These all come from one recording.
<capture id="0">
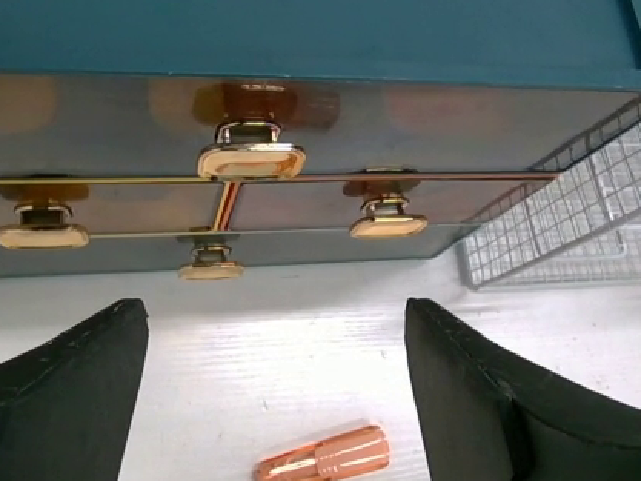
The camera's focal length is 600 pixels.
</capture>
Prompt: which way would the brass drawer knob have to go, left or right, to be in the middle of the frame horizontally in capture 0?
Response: right

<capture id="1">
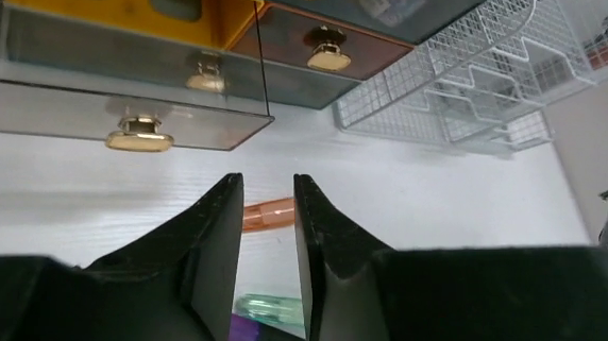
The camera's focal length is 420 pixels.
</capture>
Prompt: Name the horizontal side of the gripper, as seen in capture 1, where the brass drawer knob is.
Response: left

